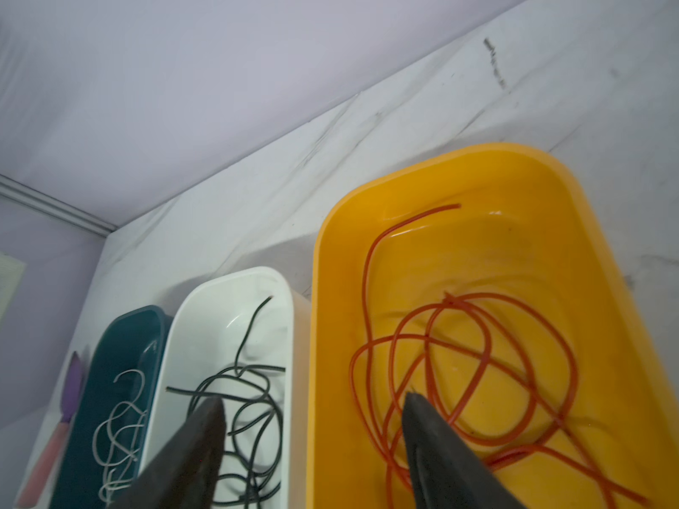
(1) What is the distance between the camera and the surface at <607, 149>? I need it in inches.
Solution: 8.6in
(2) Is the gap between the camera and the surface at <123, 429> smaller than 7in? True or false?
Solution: False
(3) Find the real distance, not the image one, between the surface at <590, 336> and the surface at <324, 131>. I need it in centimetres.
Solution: 32.6cm
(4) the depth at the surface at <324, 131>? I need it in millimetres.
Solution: 379mm
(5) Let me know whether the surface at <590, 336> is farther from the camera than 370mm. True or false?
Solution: False
